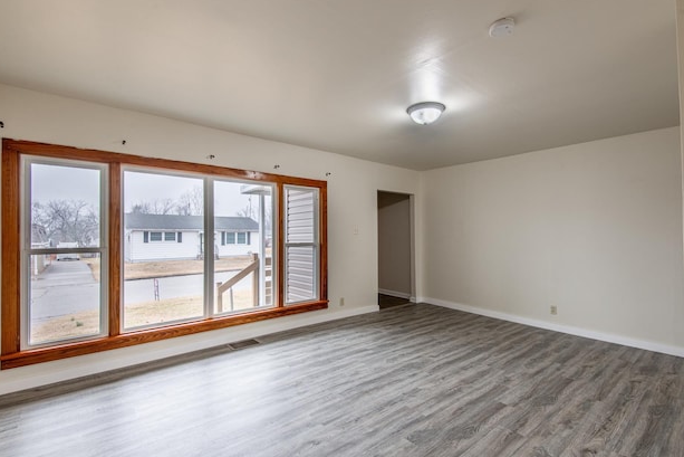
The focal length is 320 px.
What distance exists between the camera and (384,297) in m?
6.82

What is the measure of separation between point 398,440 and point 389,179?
4.49 m

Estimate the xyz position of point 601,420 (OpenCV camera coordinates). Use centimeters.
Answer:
(191, 141, 233)

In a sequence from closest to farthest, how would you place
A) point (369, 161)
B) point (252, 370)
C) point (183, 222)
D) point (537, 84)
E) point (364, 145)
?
point (537, 84)
point (252, 370)
point (183, 222)
point (364, 145)
point (369, 161)

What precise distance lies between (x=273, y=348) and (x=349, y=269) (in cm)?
194

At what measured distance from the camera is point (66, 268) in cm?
309

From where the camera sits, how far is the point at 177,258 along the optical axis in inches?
148

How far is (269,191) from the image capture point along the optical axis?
4.50 meters

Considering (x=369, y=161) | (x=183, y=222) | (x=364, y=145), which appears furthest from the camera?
(x=369, y=161)

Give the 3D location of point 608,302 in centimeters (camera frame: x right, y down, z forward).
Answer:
(345, 95, 410)

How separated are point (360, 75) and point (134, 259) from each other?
298 cm

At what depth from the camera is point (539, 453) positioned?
1.99 metres

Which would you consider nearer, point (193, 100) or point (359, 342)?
point (193, 100)

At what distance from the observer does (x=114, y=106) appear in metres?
3.28

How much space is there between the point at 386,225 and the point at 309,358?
4249 mm

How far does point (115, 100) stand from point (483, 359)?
4.59m

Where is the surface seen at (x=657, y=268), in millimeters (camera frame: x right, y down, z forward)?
(3754, 478, 3766)

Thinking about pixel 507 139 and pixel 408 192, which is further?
pixel 408 192

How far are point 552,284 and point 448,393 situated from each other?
115 inches

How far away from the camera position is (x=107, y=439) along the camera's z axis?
7.05 ft

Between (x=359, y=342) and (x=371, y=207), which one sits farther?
(x=371, y=207)

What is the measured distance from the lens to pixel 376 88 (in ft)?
9.25

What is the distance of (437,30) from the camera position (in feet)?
6.59
